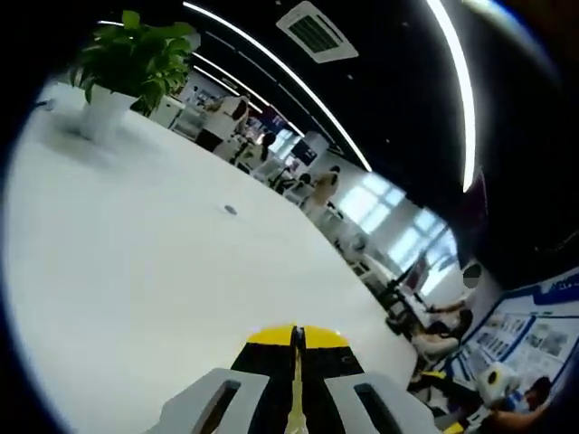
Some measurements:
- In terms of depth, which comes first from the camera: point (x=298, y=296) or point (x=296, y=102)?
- It's point (x=298, y=296).
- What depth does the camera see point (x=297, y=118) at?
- Estimated at 5.73 m.
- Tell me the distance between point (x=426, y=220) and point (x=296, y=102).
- Estimated: 4.88 m.
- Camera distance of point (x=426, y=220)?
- The depth is 4.05 m.
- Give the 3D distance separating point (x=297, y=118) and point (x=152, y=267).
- My estimate is 6.90 m.
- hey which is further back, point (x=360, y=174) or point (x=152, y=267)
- It would be point (x=360, y=174).
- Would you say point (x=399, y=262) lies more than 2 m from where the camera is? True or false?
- true
